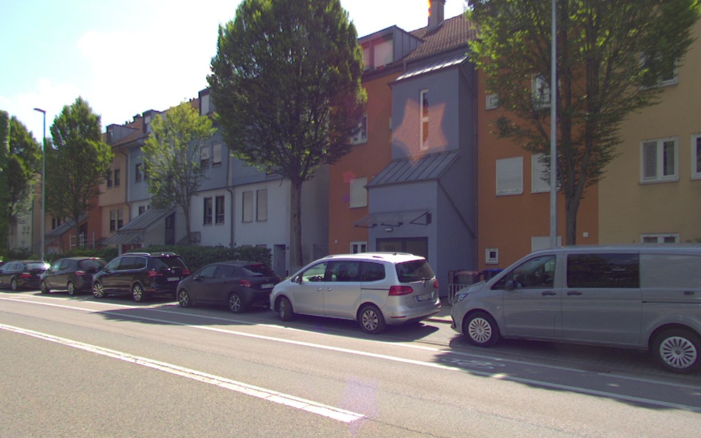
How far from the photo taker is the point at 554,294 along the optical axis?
9.08 meters

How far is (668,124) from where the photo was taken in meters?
15.4

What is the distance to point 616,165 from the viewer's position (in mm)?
16208

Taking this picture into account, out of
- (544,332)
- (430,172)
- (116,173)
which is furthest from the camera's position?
(116,173)

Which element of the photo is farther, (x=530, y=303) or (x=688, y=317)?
(x=530, y=303)

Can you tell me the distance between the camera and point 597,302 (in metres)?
8.66

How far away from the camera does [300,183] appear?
2051 cm

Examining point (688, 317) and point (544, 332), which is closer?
point (688, 317)

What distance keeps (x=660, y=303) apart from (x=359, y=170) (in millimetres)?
15623

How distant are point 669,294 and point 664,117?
942 cm

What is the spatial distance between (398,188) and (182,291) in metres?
7.99

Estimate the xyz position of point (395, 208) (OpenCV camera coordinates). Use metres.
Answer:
(1.56, -0.35, 18.30)

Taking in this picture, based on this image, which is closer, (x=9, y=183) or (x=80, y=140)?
(x=80, y=140)

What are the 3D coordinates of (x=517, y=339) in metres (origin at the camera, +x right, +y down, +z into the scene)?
(3.06, 2.15, 9.61)

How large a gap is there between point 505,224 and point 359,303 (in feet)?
28.2

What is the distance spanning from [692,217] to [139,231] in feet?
80.1

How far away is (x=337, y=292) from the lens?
39.7 feet

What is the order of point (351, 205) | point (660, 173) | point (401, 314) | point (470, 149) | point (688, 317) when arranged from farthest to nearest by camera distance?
1. point (351, 205)
2. point (470, 149)
3. point (660, 173)
4. point (401, 314)
5. point (688, 317)

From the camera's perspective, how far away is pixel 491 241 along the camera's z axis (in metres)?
18.6

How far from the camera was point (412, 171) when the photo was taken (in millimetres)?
18686

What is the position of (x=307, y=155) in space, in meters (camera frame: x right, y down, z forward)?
(-1.76, -2.51, 21.38)

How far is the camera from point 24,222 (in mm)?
46990

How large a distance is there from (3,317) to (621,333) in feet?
44.5
